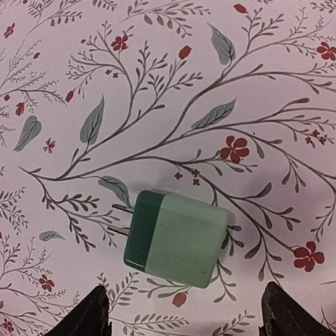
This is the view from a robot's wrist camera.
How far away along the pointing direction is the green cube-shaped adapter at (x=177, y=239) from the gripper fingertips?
1.0 inches.

